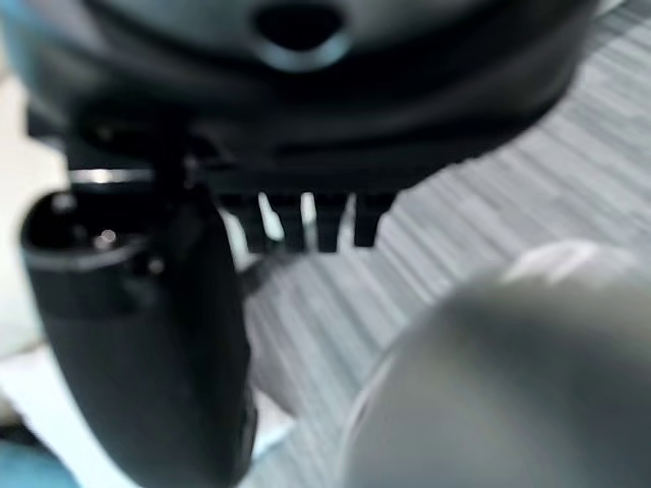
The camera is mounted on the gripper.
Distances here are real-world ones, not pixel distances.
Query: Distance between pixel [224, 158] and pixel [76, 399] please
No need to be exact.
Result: 7 cm.
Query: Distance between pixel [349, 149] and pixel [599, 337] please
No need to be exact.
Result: 32 cm.
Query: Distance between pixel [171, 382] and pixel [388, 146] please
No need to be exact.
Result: 8 cm.
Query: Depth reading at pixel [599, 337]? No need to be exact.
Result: 26 cm.
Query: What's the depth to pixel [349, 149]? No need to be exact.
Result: 6 cm.
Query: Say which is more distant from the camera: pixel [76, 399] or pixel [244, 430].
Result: Pixel [244, 430].
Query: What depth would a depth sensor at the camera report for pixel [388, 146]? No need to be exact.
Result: 6 cm.
